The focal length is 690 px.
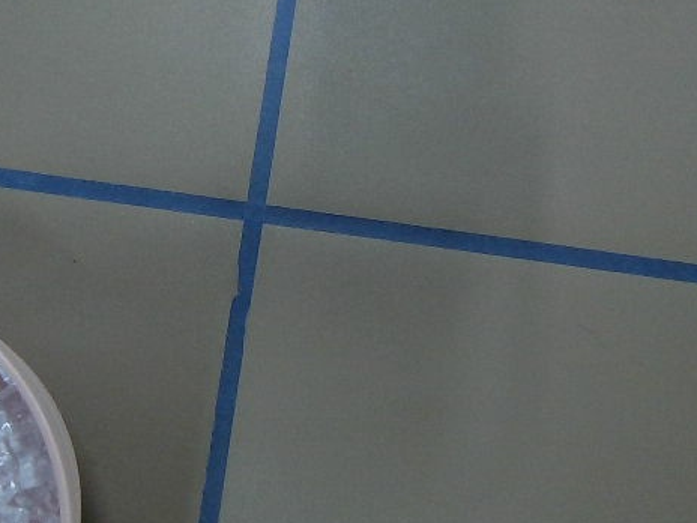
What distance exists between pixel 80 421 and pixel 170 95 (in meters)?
0.18

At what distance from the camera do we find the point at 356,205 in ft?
1.21

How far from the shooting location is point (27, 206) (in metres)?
0.36

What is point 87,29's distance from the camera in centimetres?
36.5

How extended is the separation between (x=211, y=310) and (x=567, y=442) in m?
0.20

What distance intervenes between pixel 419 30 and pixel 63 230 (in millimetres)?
217

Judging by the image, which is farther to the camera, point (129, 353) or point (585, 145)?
point (585, 145)

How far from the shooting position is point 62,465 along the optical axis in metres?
0.26

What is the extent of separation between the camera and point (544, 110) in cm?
37.8

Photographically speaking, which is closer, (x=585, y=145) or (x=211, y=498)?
(x=211, y=498)

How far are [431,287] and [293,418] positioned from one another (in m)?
0.10

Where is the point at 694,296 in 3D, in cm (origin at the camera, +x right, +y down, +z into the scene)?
(18.1, 1.9, 37.6)

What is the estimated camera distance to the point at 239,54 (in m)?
0.37

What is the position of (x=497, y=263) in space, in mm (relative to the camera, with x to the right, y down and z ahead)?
(78, 1, 370)

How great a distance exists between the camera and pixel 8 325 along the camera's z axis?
35.0cm

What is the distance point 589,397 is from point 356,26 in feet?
0.76

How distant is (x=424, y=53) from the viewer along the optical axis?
1.235 feet

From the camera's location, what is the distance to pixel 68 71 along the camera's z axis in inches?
14.29

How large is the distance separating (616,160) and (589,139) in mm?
18

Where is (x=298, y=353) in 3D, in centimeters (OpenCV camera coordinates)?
(-2.6, 4.8, 36.0)

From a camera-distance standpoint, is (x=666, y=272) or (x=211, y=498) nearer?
(x=211, y=498)
